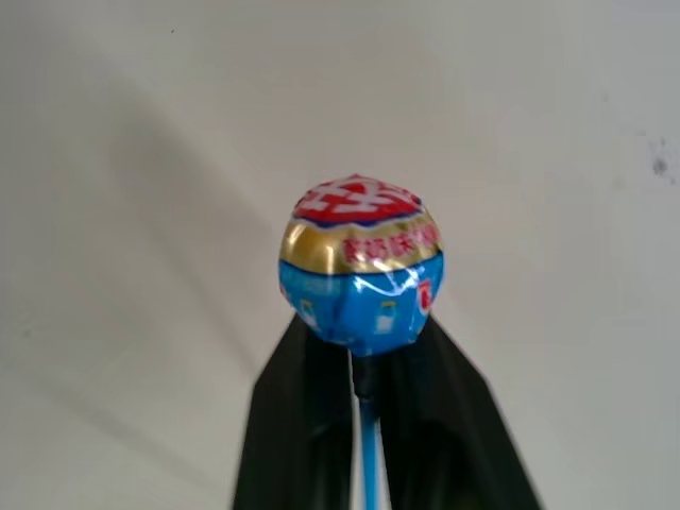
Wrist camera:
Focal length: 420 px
Would the blue lollipop at (361, 267) be more than 3 cm from the camera in this shot? Reply YES or NO.
YES

Not the pixel distance, the real one: how far is pixel (423, 313) from the blue lollipop at (361, 267) (centimetres)? Tell me briefly.
Straight-line distance, pixel (423, 313) to the blue lollipop at (361, 267): 1.4 cm.

Find the real distance, not the image one, between pixel (421, 271) and pixel (290, 277). I need it in centimetres. Use a full sentence.
The 3D distance between pixel (421, 271) and pixel (290, 277) comes to 2.2 cm.

